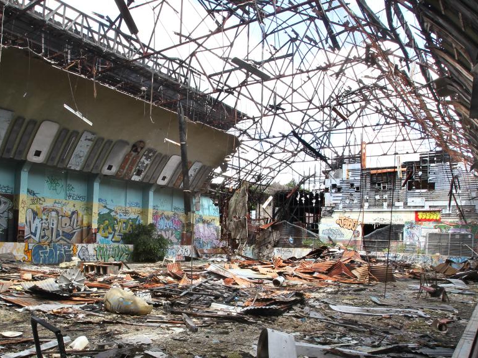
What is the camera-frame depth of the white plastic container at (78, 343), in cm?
612.7
